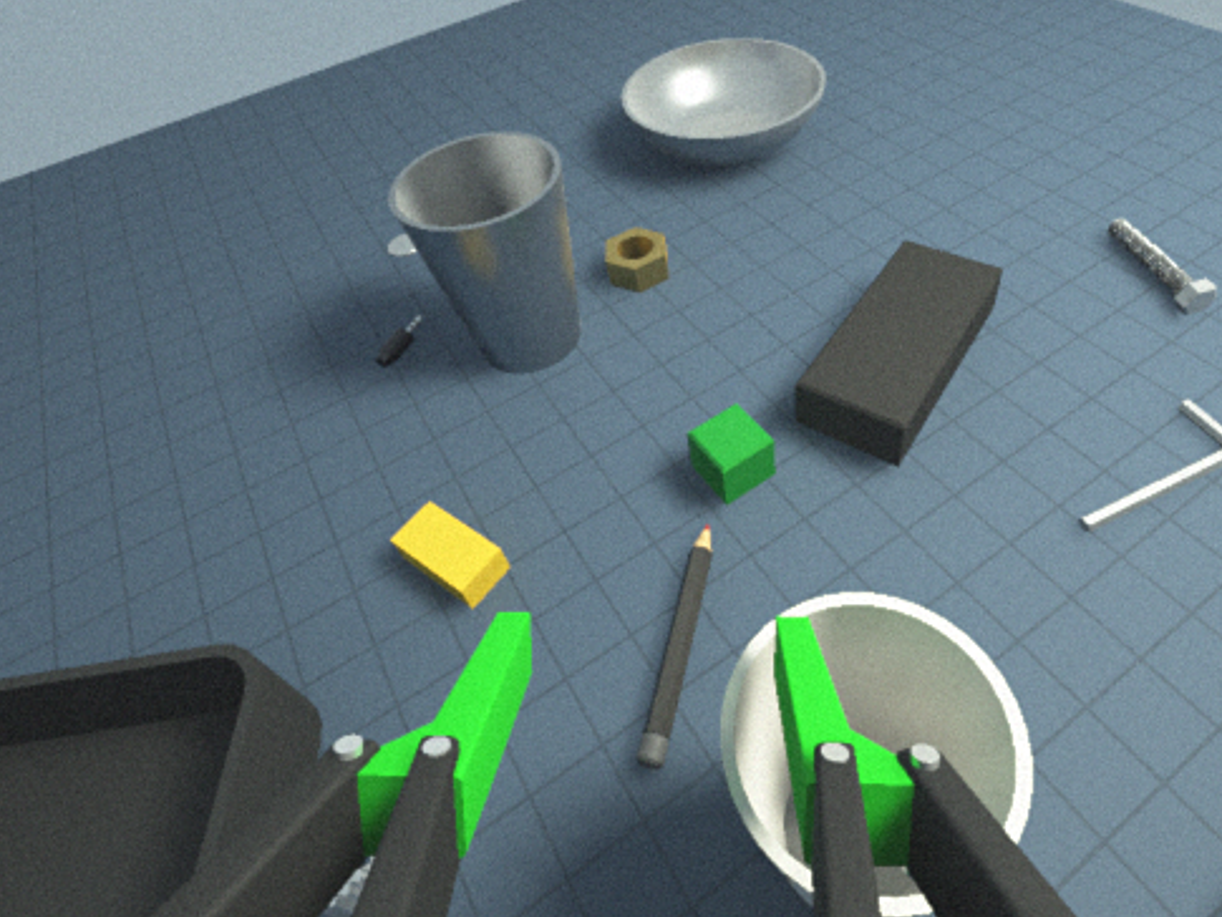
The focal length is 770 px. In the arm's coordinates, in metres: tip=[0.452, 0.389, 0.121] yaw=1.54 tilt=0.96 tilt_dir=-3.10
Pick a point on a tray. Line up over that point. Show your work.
Tray: at (71, 802)
Going straight down, the gripper lands at: (694, 772)
Error right in the image ~ -0.213 m
Error up in the image ~ -0.008 m
Image right, in the arm's axes = (cos(yaw), sin(yaw)) = (cos(1.54), sin(1.54)) = (0.031, 1.000)
Image up, in the arm's axes = (-sin(yaw), cos(yaw)) = (-1.000, 0.031)
Move = error right * image right + error up * image up = -0.213 * (0.031, 1.000) + (-0.008) * (-1.000, 0.031) = (0.001, -0.213) m
Goal = tip + move = (0.452, 0.389) + (0.001, -0.213) = (0.453, 0.176) m
Distance to move = sqrt(0.001**2 + (-0.213)**2) = 0.213 m
Already lined up (within 0.02 m)? 0.213 >= 0.02, so no
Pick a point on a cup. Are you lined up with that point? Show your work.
Cup: at (888, 701)
Going straight down, the gripper lands at: (694, 772)
Error right in the image ~ 0.060 m
Error up in the image ~ 0.006 m
Image right, in the arm's axes = (cos(yaw), sin(yaw)) = (cos(1.54), sin(1.54)) = (0.031, 1.000)
Image up, in the arm's axes = (-sin(yaw), cos(yaw)) = (-1.000, 0.031)
Move = error right * image right + error up * image up = 0.060 * (0.031, 1.000) + 0.006 * (-1.000, 0.031) = (-0.004, 0.060) m
Goal = tip + move = (0.452, 0.389) + (-0.004, 0.060) = (0.448, 0.449) m
Distance to move = sqrt((-0.004)**2 + 0.060**2) = 0.060 m
Lined up (within 0.02 m)? 0.060 >= 0.02, so no
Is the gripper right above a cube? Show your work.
Cube: at (731, 454)
Going straight down, the gripper lands at: (694, 772)
Error right in the image ~ 0.017 m
Error up in the image ~ 0.109 m
Image right, in the arm's axes = (cos(yaw), sin(yaw)) = (cos(1.54), sin(1.54)) = (0.031, 1.000)
Image up, in the arm's axes = (-sin(yaw), cos(yaw)) = (-1.000, 0.031)
Move = error right * image right + error up * image up = 0.017 * (0.031, 1.000) + 0.109 * (-1.000, 0.031) = (-0.108, 0.020) m
Goal = tip + move = (0.452, 0.389) + (-0.108, 0.020) = (0.344, 0.409) m
Distance to move = sqrt((-0.108)**2 + 0.020**2) = 0.110 m
Lined up (within 0.02 m)? 0.110 >= 0.02, so no
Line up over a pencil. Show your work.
Pencil: at (676, 656)
Going straight down, the gripper lands at: (694, 772)
Error right in the image ~ -0.005 m
Error up in the image ~ 0.035 m
Image right, in the arm's axes = (cos(yaw), sin(yaw)) = (cos(1.54), sin(1.54)) = (0.031, 1.000)
Image up, in the arm's axes = (-sin(yaw), cos(yaw)) = (-1.000, 0.031)
Move = error right * image right + error up * image up = -0.005 * (0.031, 1.000) + 0.035 * (-1.000, 0.031) = (-0.035, -0.004) m
Goal = tip + move = (0.452, 0.389) + (-0.035, -0.004) = (0.417, 0.385) m
Distance to move = sqrt((-0.035)**2 + (-0.004)**2) = 0.035 m
Already lined up (within 0.02 m)? 0.035 >= 0.02, so no
